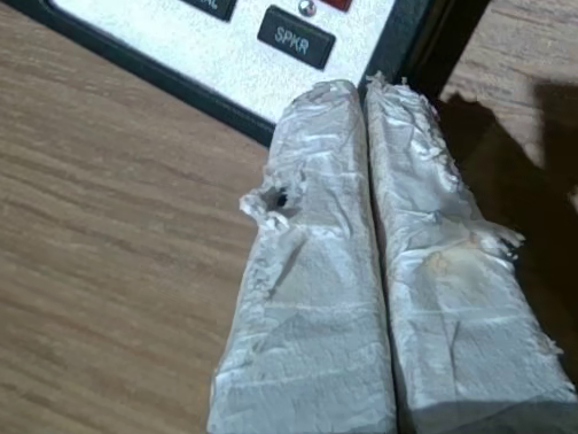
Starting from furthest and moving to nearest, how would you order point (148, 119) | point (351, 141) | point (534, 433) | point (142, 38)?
point (148, 119)
point (142, 38)
point (351, 141)
point (534, 433)

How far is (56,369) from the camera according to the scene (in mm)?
216

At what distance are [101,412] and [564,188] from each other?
0.459ft

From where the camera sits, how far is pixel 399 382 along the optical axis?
7.7 centimetres

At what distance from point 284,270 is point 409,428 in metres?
0.022

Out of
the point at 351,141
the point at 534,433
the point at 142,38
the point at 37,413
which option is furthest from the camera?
the point at 37,413

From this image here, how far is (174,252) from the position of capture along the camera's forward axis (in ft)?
0.631

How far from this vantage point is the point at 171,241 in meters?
0.192

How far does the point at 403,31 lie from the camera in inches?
4.97

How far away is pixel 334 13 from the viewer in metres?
0.129

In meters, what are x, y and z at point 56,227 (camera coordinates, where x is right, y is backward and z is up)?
(-0.063, -0.203, -0.003)

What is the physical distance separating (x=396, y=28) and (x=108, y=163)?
9.5cm

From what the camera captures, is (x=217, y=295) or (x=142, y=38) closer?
(x=142, y=38)

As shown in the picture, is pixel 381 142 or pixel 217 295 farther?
pixel 217 295

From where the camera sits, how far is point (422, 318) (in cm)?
8.0

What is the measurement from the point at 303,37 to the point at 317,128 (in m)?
0.035

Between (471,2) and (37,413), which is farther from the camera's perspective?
(37,413)

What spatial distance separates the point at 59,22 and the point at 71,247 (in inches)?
2.77

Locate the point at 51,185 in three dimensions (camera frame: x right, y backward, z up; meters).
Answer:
(-0.065, -0.201, 0.009)

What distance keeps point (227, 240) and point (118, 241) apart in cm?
3.2

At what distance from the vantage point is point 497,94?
0.505 feet

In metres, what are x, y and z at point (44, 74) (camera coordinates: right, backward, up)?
(-0.065, -0.192, 0.038)

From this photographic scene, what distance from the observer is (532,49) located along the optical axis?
0.488 feet
